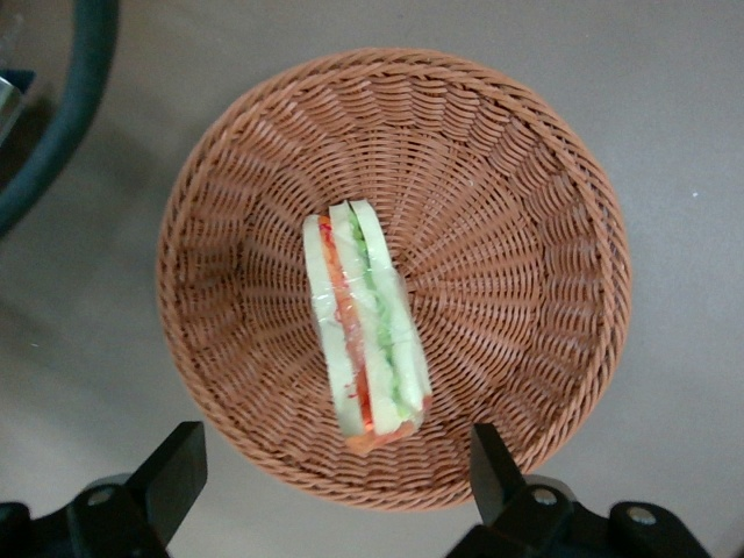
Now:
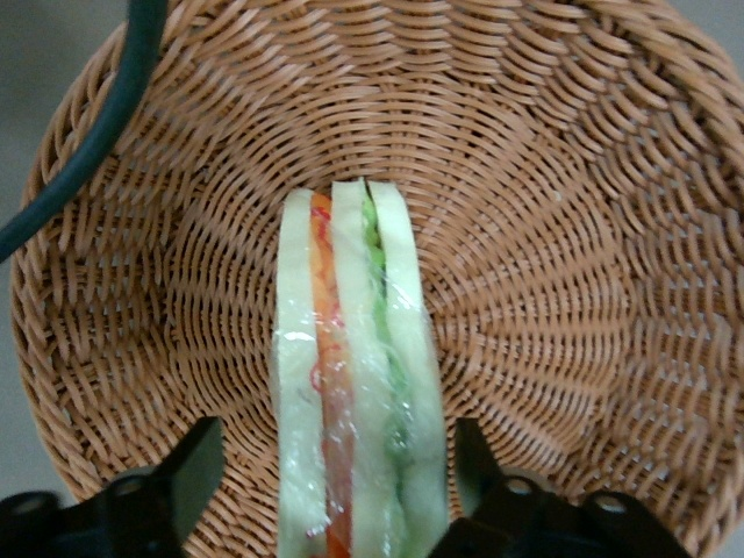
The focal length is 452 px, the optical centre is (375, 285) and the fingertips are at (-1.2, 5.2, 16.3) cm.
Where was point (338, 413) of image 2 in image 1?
[352, 329]
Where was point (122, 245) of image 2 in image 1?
[212, 273]
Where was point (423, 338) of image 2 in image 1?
[393, 284]
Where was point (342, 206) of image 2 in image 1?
[337, 220]
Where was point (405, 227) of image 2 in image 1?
[376, 225]
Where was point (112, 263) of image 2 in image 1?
[208, 285]
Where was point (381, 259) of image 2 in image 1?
[364, 246]
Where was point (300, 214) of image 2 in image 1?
[313, 230]
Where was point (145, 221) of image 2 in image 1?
[222, 255]
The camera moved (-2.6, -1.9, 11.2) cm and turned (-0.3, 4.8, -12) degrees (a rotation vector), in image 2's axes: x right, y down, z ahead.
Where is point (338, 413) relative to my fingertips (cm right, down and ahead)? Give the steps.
In image 1: (352, 329)
Lens distortion: small
With the camera's turn undone = (352, 329) rotated by (0.3, -4.8, 12) degrees = (306, 317)
Disparity in y = 317 - 413 = -96 px
Pixels from centre = 317 - 285 = 32 px
Depth = (focal length * move down - pixels from centre * move ahead) / disparity = (452 * (-1.9) - 32 * 11.2) / (-96) = (-858.8 - 358.4) / (-96) = -1217.2 / (-96) = 12.7 cm
Right of the camera = (x - centre x) * depth / focal length = (338 - 375) * 12.7 / 452 = -1.0 cm
Down from the camera = (y - centre y) * depth / focal length = (413 - 285) * 12.7 / 452 = 3.6 cm
From the fingertips = (right, down, depth) - fingertips = (-1.0, 3.6, 12.7) - (-1.2, 5.2, 16.3) = (0.2, -1.6, -3.6) cm
Between the fingers? no
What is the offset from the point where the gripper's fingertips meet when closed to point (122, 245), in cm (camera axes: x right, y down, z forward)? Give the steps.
In image 1: (212, 273)
Lens distortion: small
With the camera's turn undone = (212, 273) rotated by (0.3, -4.8, 12) degrees = (175, 231)
Disparity in x = 175 - 122 = 53 px
Pixels from centre = 175 - 375 = -200 px
Depth = (focal length * move right - pixels from centre * move ahead) / disparity = (452 * (-2.6) - (-200) * 11.2) / 53 = (-1175.2 - (-2240)) / 53 = 1064.8 / 53 = 20.1 cm
Right of the camera = (x - centre x) * depth / focal length = (122 - 375) * 20.1 / 452 = -11.3 cm
Down from the camera = (y - centre y) * depth / focal length = (245 - 285) * 20.1 / 452 = -1.8 cm
From the fingertips = (right, down, depth) - fingertips = (-11.3, -1.8, 20.1) - (-1.2, 5.2, 16.3) = (-10.1, -7.0, 3.8) cm
Between the fingers? no
